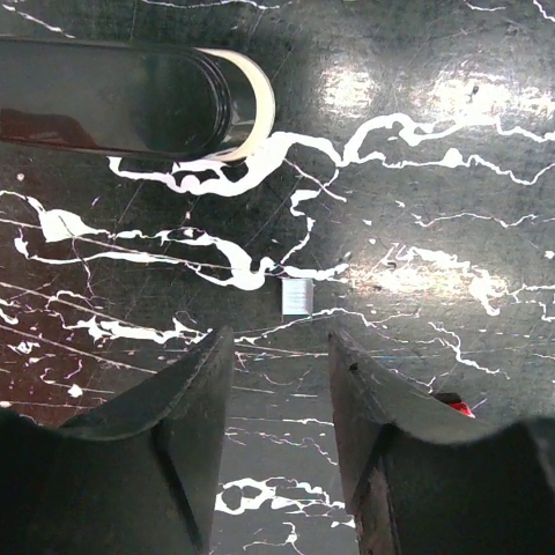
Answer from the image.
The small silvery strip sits 4.6 cm from the gripper's fingertips.
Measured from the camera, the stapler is 10.8 cm away.
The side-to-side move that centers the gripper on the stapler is 4.1 cm left.
